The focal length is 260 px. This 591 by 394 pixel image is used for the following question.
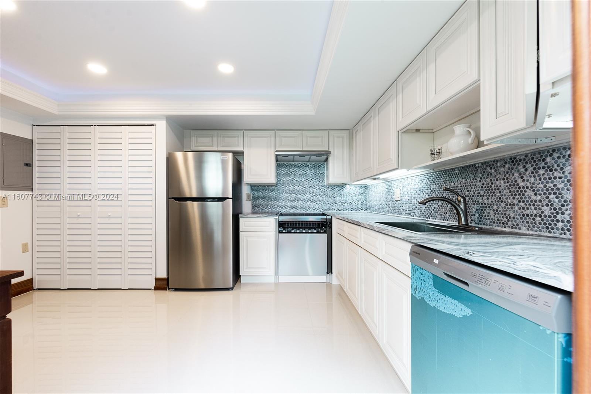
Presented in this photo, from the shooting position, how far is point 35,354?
1.86 meters

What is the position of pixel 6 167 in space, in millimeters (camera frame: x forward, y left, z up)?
(2941, 3288, 338)

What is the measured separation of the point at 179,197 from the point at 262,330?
6.27 ft

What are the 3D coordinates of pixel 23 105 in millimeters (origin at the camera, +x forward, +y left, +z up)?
(2844, 2992, 1000)

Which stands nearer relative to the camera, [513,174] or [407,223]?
[513,174]

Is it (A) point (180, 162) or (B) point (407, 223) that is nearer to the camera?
(B) point (407, 223)

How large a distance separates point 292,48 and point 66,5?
5.27 feet

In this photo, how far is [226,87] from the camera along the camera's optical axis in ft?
9.83

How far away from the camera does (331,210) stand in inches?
162

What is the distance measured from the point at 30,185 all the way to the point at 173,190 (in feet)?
5.80

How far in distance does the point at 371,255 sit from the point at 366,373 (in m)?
0.76

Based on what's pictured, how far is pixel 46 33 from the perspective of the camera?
204 cm

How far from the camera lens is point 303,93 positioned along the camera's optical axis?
10.3 ft

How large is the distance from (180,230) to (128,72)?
1.78 meters

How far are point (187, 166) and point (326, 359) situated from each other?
8.44 feet

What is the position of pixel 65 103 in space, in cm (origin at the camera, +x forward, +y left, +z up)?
(309, 275, 111)

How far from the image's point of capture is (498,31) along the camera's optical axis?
3.74 feet

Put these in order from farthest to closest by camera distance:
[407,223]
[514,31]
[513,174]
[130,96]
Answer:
[130,96]
[407,223]
[513,174]
[514,31]

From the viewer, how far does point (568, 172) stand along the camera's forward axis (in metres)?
1.15

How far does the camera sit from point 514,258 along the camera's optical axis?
0.84m

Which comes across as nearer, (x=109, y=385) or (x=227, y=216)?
(x=109, y=385)

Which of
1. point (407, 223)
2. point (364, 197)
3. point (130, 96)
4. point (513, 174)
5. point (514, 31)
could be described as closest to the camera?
point (514, 31)

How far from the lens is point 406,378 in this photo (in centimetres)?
139
